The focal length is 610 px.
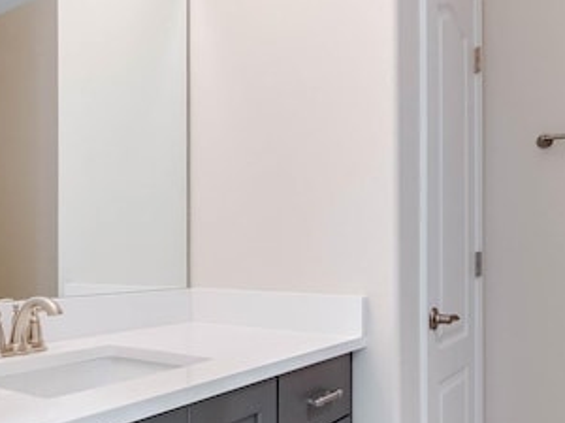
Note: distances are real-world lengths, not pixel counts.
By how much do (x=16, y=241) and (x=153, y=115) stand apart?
636 mm

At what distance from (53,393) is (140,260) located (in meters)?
0.56

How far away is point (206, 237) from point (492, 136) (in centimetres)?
115

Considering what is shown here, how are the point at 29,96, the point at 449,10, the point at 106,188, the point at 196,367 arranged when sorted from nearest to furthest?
the point at 196,367 → the point at 29,96 → the point at 106,188 → the point at 449,10

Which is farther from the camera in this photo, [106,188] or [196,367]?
[106,188]

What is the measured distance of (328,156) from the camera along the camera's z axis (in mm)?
1644

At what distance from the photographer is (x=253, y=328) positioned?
5.54ft

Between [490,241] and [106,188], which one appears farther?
[490,241]

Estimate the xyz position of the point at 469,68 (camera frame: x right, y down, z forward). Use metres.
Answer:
(0.59, -0.46, 2.26)

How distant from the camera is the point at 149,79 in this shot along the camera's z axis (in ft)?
5.92

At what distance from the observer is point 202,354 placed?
128cm

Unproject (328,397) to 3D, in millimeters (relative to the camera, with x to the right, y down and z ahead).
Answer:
(100, 427, 1414)

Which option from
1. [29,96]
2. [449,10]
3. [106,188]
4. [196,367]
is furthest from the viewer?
[449,10]

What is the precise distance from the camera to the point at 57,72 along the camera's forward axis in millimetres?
1511

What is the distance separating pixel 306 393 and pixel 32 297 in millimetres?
635

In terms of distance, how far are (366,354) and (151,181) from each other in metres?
0.77

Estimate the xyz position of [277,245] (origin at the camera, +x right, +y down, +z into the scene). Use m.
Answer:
(-0.02, 0.10, 1.70)

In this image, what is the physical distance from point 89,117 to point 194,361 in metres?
0.77

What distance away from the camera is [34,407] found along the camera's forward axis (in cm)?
77

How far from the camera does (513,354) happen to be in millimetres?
2317

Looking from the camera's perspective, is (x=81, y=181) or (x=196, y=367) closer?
(x=196, y=367)

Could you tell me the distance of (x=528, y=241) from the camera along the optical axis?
2317 millimetres

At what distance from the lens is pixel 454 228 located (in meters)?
2.03
